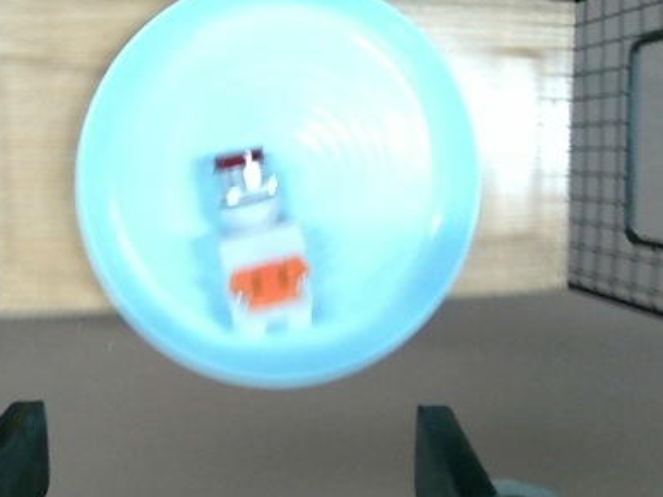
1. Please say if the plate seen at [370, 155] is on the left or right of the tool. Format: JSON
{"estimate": "right"}
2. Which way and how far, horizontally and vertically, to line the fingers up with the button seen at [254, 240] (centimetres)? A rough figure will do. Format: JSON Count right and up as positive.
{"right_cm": 0, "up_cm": 3}
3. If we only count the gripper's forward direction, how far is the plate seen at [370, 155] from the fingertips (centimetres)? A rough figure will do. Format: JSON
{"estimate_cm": 16}
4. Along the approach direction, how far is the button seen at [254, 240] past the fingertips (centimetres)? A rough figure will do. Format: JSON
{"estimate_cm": 12}
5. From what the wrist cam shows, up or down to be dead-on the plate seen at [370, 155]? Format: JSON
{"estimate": "up"}
